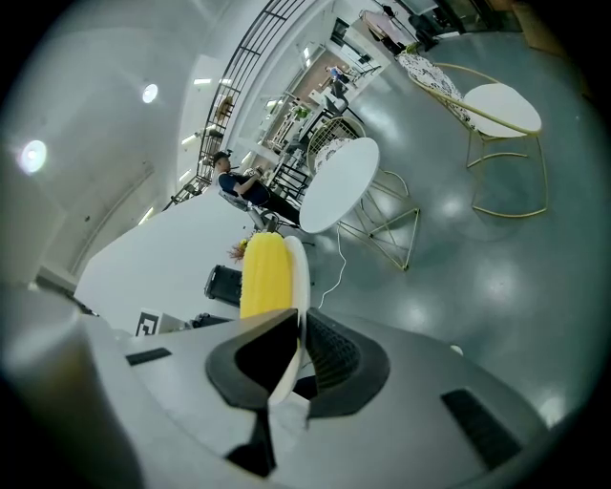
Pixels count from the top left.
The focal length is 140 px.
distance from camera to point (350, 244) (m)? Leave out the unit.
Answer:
1.29
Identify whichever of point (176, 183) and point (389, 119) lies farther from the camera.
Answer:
point (176, 183)
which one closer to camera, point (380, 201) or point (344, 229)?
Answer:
point (380, 201)
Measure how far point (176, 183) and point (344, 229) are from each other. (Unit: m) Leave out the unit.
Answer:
6.67
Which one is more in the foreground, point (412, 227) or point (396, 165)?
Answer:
point (412, 227)
